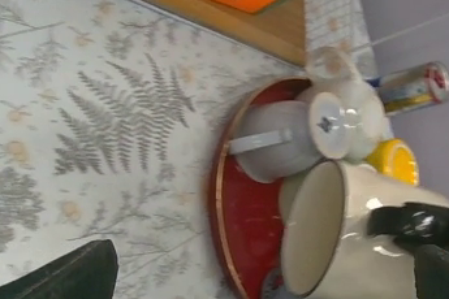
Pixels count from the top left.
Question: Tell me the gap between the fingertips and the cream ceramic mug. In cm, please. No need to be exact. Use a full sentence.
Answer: The distance separating the cream ceramic mug from the fingertips is 13 cm.

